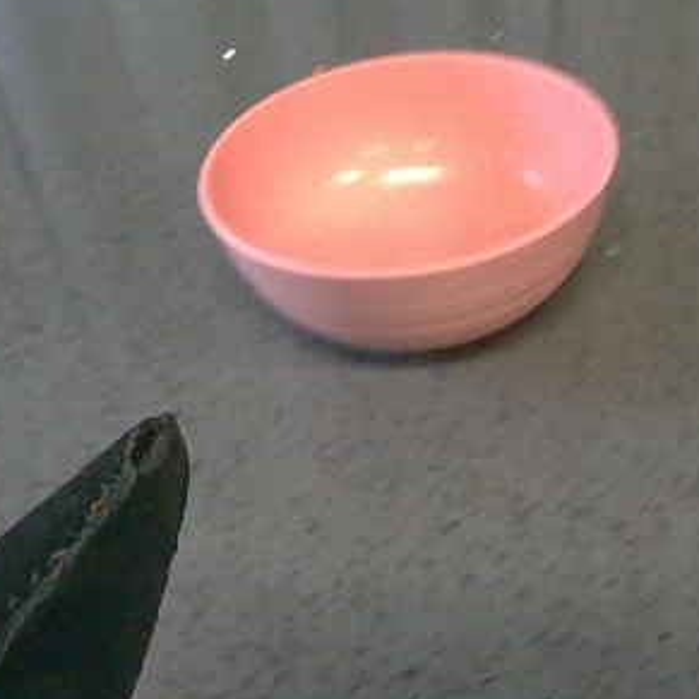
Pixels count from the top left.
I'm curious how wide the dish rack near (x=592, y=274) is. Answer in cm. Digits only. Dish rack not found
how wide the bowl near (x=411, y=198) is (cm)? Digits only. 12.5
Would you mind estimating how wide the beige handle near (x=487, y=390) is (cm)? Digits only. Not in view
